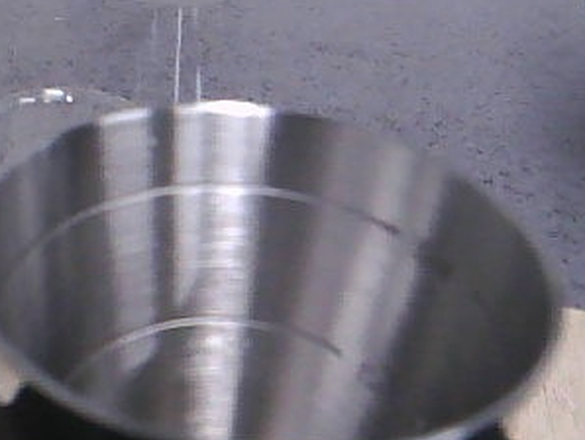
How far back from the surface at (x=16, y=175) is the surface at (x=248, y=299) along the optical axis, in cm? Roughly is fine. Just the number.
3
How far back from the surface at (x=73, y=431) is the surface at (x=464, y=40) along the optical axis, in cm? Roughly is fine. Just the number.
46
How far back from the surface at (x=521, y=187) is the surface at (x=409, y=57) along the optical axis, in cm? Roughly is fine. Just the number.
10
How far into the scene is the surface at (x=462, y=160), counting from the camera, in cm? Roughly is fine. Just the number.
42
